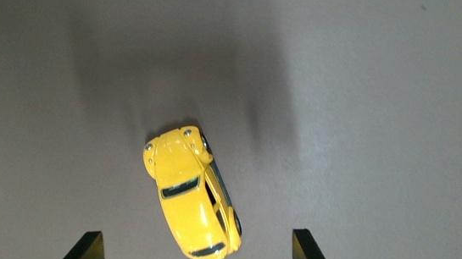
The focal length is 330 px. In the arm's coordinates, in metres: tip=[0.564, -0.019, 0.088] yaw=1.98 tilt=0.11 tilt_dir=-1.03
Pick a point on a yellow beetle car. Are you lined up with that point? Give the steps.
Yellow beetle car: at (203, 220)
Going straight down, the gripper lands at: (214, 188)
Gap right in the image ≈ -0.007 m
Gap up in the image ≈ -0.019 m
Image right, in the arm's axes = (cos(yaw), sin(yaw)) = (cos(1.98), sin(1.98)) = (-0.398, 0.917)
Image up, in the arm's axes = (-sin(yaw), cos(yaw)) = (-0.917, -0.398)
Move = gap right × image right + gap up × image up = -0.007 × (-0.398, 0.917) + (-0.019) × (-0.917, -0.398) = (0.020, 0.001) m
New position = tip + move = (0.564, -0.019) + (0.020, 0.001) = (0.584, -0.018) m
Length of the move = √(0.020² + 0.001²) = 0.02002 m
Lined up (within 0.02 m)? 0.02002 ≥ 0.02, so no
